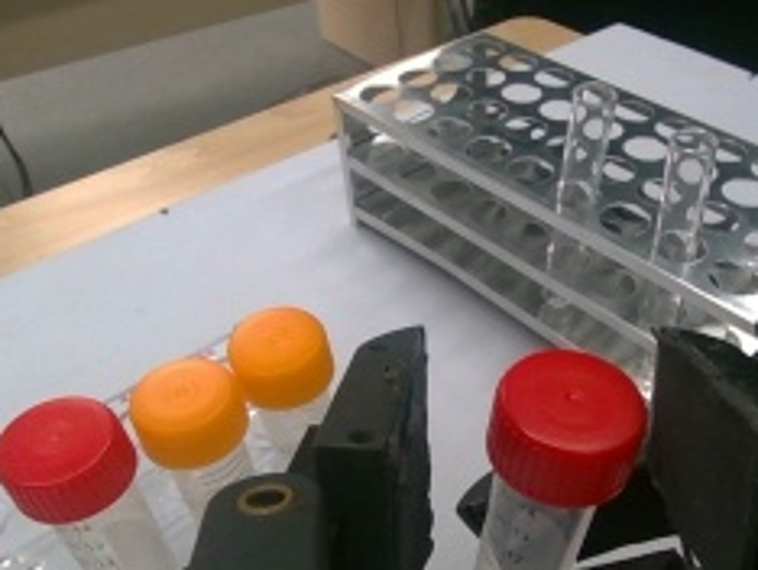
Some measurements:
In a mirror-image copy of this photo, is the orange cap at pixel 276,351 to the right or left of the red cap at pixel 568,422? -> Right.
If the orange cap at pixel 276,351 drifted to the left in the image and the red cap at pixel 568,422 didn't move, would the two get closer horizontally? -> No.
